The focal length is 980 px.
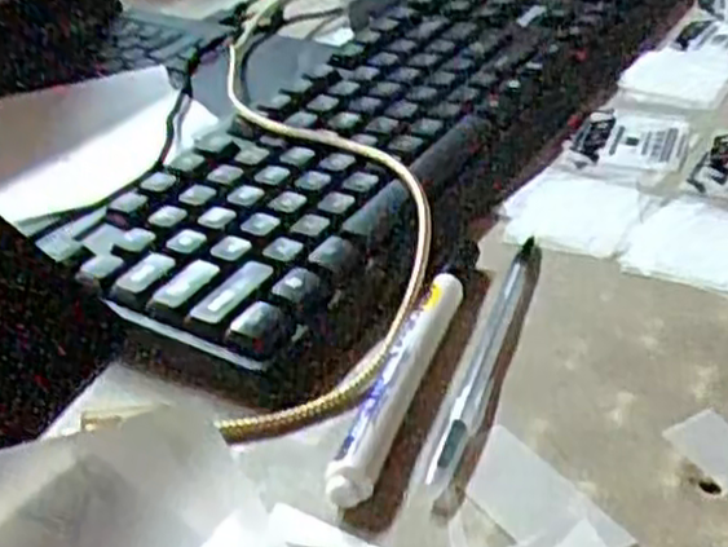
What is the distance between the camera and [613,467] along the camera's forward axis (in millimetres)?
306

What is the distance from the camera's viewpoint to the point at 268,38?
629mm

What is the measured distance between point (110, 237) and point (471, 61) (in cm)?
22.1

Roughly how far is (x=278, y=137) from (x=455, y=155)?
8.4cm

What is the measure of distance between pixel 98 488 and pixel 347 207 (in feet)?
0.59

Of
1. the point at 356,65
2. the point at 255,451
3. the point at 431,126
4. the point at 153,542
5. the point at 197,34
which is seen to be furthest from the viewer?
the point at 197,34

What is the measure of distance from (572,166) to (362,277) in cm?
14.6

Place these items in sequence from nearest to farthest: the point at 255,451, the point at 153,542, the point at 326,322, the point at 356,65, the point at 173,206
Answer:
the point at 153,542, the point at 255,451, the point at 326,322, the point at 173,206, the point at 356,65

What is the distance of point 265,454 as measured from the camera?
0.33 meters

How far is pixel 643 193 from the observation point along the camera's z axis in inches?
17.43

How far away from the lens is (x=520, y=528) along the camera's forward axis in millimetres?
286

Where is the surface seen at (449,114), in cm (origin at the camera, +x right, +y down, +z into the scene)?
(4.2, -7.8, 47.5)

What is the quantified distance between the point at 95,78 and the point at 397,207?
0.930ft

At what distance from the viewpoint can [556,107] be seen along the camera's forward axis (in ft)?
1.66

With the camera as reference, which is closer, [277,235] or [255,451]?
[255,451]

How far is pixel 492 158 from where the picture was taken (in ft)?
1.51

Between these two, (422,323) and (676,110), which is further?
(676,110)

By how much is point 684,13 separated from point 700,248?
25.7 centimetres

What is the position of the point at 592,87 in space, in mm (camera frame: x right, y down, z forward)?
(125, -102, 527)

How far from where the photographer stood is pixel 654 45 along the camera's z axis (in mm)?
571

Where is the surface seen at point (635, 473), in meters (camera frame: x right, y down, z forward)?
(0.085, 0.063, 0.302)

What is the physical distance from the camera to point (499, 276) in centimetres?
40.6

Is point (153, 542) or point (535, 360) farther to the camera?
point (535, 360)
